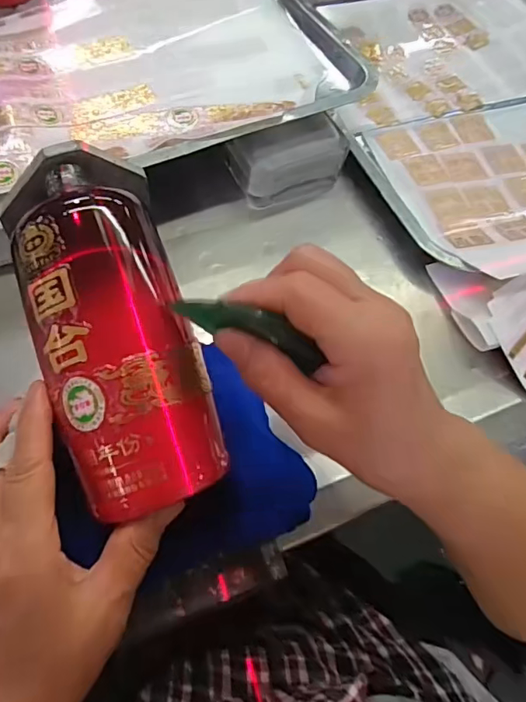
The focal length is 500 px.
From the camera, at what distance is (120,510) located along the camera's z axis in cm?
25.2

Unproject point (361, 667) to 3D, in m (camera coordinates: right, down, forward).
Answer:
(0.061, 0.207, 0.395)

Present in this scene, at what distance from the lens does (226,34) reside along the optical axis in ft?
1.425

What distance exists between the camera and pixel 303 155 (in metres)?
0.402

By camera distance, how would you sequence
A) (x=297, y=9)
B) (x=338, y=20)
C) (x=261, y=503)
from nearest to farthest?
(x=261, y=503)
(x=297, y=9)
(x=338, y=20)

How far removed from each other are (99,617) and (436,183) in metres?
0.427

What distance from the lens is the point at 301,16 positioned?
17.79 inches

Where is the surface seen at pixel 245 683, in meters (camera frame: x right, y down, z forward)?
(-0.015, 0.206, 0.363)

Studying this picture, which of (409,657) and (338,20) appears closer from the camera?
(409,657)

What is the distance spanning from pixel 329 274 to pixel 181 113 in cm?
25.8

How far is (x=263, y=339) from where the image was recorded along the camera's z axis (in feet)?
0.747

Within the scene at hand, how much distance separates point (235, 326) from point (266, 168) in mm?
208

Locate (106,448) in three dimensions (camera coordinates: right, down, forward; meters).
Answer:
(-0.074, 0.044, 0.237)

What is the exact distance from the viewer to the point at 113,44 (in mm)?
411

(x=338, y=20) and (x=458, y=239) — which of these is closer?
(x=458, y=239)

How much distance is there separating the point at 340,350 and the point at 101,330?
0.365 ft

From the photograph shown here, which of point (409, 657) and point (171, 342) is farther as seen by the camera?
point (409, 657)

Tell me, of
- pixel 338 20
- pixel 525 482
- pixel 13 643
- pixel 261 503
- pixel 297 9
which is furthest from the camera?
pixel 338 20

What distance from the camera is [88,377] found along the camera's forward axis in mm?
234

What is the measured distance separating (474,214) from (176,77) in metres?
0.291

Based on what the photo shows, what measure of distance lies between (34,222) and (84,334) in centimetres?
6.6

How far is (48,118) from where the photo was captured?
0.362 m

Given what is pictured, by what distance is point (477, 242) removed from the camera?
43.7 centimetres
